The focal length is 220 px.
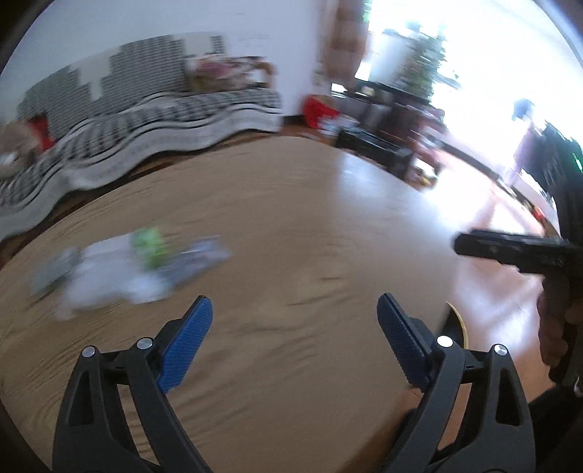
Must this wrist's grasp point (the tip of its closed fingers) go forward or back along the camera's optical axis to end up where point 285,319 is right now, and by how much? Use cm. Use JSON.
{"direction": "forward", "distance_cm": 8.0}

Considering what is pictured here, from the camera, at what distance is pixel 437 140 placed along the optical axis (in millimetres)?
1491

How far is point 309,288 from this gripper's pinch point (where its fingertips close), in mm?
113

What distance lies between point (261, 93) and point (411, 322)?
3.827 ft

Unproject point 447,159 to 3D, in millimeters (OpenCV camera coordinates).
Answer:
(1946, -967, 2213)

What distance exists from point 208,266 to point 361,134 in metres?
1.326

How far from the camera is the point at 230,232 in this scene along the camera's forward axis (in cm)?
29.0

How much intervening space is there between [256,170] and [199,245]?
0.208 metres

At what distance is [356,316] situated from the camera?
0.719ft

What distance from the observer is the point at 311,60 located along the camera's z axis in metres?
1.763

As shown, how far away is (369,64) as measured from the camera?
195.6 centimetres

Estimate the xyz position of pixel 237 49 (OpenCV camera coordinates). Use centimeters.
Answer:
(-43.1, -143.5, 123.8)

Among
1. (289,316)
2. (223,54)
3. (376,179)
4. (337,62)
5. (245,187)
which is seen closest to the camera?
(289,316)

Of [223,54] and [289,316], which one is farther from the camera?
[223,54]

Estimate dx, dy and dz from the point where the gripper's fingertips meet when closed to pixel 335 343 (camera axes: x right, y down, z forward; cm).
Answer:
(4.1, 6.9, 6.5)

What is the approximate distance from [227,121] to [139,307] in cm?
91.0

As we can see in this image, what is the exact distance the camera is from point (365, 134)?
1.291 metres

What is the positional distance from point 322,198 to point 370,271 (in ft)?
0.512

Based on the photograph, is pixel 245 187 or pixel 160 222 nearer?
pixel 160 222

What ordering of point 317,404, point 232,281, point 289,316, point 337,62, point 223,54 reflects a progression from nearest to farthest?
point 317,404 < point 289,316 < point 232,281 < point 223,54 < point 337,62

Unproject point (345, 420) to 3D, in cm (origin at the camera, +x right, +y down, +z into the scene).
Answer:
(4.5, 15.9, 14.0)

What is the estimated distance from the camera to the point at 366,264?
0.272m

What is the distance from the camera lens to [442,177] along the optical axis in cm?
170.4

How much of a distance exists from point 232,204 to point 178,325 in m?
0.273

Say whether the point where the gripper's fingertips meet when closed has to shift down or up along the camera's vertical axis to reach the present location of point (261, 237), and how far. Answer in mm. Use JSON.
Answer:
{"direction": "up", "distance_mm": 33}

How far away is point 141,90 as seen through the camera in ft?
2.799

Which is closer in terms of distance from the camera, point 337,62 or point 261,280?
point 261,280
